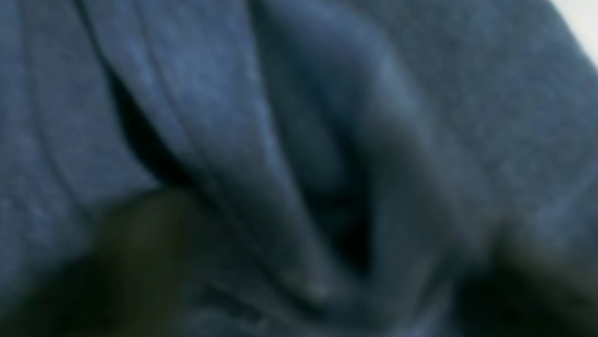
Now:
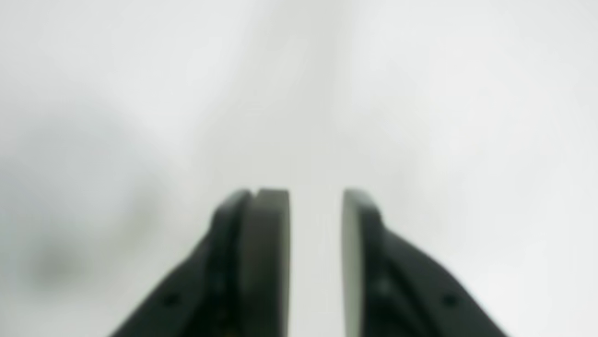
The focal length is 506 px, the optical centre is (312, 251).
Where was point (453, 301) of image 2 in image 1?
on the gripper
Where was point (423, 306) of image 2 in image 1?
on the gripper
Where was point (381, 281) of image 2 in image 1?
on the gripper
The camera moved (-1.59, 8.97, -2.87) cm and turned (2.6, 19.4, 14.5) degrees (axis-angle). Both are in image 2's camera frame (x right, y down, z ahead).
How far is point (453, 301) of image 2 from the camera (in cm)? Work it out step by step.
Same point in image 1: it moves with the camera, so can't triangulate
Depth: about 8.4 cm
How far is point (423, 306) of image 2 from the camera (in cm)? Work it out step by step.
Same point in image 1: it moves with the camera, so can't triangulate
Depth: about 8.2 cm
